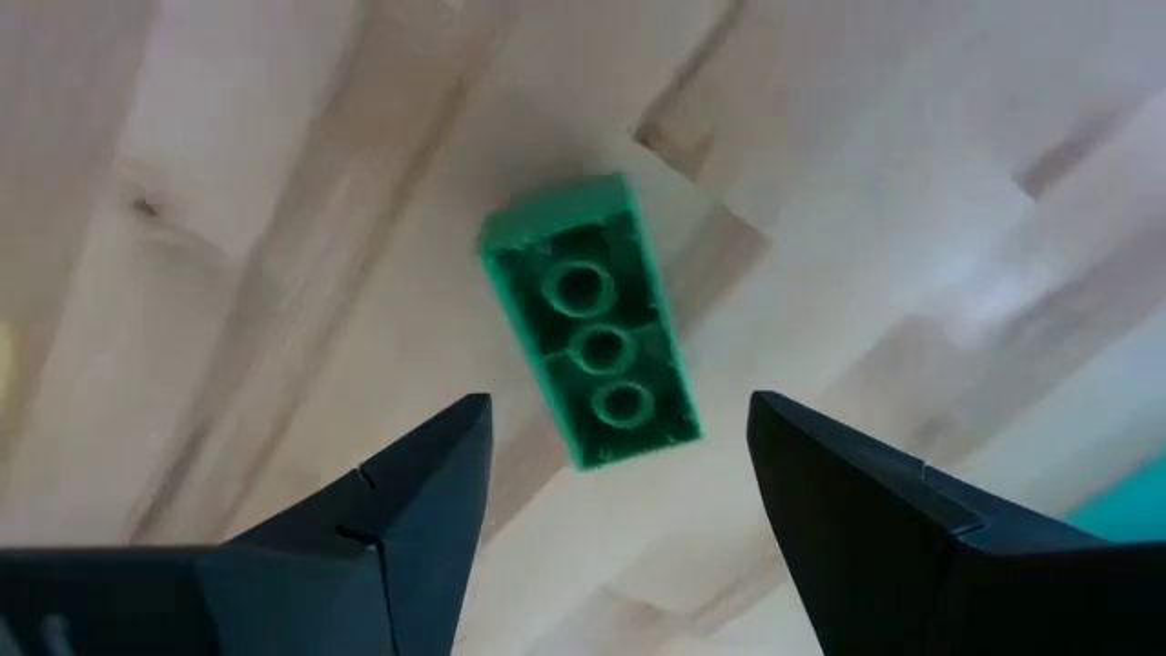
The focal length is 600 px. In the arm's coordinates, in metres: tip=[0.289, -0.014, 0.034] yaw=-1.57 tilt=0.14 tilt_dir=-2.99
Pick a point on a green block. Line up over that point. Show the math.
Green block: at (569, 261)
Going straight down, the gripper lands at: (627, 371)
Offset right in the picture ~ -0.012 m
Offset up in the picture ~ 0.025 m
Picture right, in the arm's axes = (cos(yaw), sin(yaw)) = (cos(-1.57), sin(-1.57)) = (0.001, -1.000)
Picture up, in the arm's axes = (-sin(yaw), cos(yaw)) = (1.000, 0.001)
Move = offset right * picture right + offset up * picture up = -0.012 * (0.001, -1.000) + 0.025 * (1.000, 0.001) = (0.025, 0.012) m
Target = tip + move = (0.289, -0.014) + (0.025, 0.012) = (0.314, -0.002) m
Length of the move = sqrt(0.025**2 + 0.012**2) = 0.028 m
Lined up before the move (within 0.02 m)? 0.028 >= 0.02, so no
